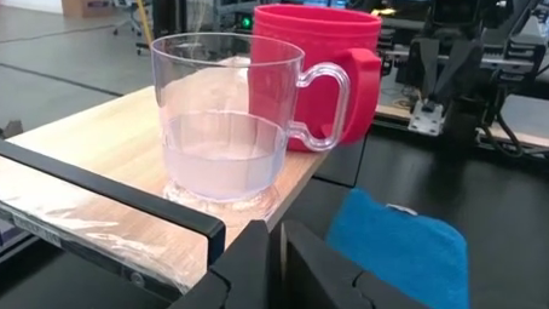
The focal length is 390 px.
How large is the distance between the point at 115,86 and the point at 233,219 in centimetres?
353.8

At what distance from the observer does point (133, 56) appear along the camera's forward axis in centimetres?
430.1

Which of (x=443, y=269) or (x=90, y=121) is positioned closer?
(x=90, y=121)

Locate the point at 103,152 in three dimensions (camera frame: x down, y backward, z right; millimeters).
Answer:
(-2, -259, -118)

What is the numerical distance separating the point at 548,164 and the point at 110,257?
0.711m

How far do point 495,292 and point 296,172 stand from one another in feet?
0.869

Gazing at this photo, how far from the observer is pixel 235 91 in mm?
166

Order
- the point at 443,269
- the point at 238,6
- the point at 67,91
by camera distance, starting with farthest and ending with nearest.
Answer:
1. the point at 238,6
2. the point at 67,91
3. the point at 443,269

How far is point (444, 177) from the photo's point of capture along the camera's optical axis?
59.9 centimetres

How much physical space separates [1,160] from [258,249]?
8.91 inches

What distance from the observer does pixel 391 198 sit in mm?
531

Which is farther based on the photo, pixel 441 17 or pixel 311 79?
pixel 441 17

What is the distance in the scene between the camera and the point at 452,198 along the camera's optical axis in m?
0.547

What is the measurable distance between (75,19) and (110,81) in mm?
2839

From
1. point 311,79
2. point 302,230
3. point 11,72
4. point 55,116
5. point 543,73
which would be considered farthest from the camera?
point 11,72

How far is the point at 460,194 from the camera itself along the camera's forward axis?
1.832 ft

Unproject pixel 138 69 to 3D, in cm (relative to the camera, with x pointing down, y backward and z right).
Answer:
(-86.1, -391.4, -139.1)

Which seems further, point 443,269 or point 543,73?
point 543,73

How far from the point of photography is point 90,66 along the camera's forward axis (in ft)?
12.549

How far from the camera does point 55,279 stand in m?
0.339

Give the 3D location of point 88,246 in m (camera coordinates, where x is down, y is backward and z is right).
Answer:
(0.043, -0.174, -0.087)

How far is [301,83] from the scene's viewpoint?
7.57 inches

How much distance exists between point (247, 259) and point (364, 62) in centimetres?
16.6
